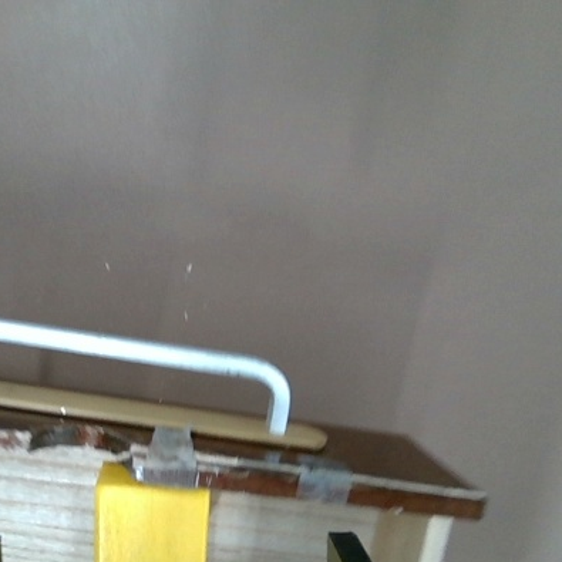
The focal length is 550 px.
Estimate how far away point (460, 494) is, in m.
0.209
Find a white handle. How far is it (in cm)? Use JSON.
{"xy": [49, 337], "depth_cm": 23.1}
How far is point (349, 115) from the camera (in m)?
0.356
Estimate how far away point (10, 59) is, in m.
0.341
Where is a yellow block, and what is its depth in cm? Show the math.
Location: (150, 527)
Edges: (96, 525), (207, 529)
Size in the image = √((207 - 96)² + (529 - 525)²) = 111 px
Actual size ≈ 4.5 cm
Distance = focal length × actual size / size in the image = 550 × 4.5 / 111 = 22.3 cm
